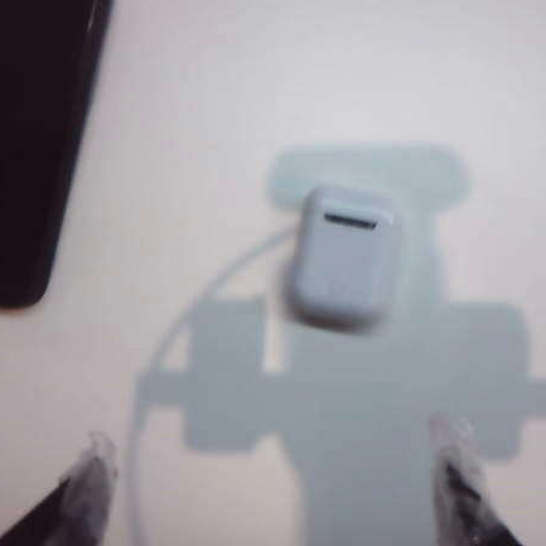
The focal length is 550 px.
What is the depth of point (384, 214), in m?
0.228
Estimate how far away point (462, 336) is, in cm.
23.9
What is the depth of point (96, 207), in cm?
26.0
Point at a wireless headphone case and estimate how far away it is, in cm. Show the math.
Location: (344, 257)
Edge pixels: (329, 328), (361, 190)
Size in pixels = √((361 - 329)² + (328 - 190)²) = 142 px
True size ≈ 6.3 cm
Depth = focal length × true size / size in pixels = 550 × 6.3 / 142 = 24.4 cm
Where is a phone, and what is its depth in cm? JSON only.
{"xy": [11, 125], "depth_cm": 25.5}
